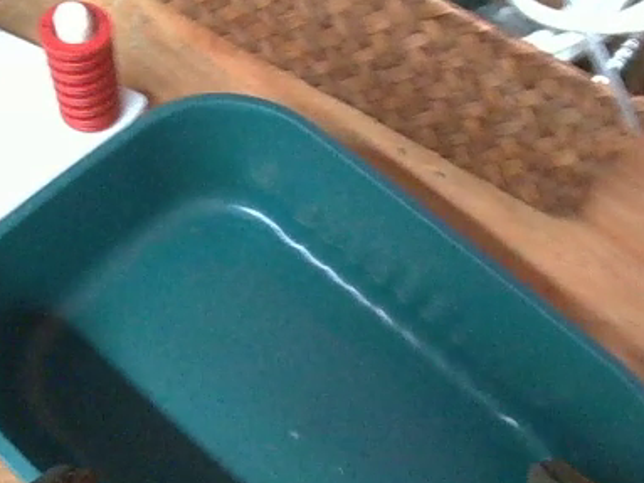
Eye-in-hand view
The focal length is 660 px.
Comparing the point at (421, 174) with the point at (337, 273), the nearer to the camera is the point at (337, 273).
The distance between the camera and the point at (370, 391) comes out to 11.1 inches.
The estimated distance from the point at (338, 460) to the point at (370, 391) is 1.3 inches.
The z-distance from the camera to the point at (143, 201) is 10.9 inches.
The point at (338, 460) appears at a camera distance of 10.4 inches.
Of the two, the point at (42, 426) and the point at (449, 162), the one nearest the camera is the point at (42, 426).
distance from the point at (143, 201) to the point at (337, 273) is roughly 3.6 inches
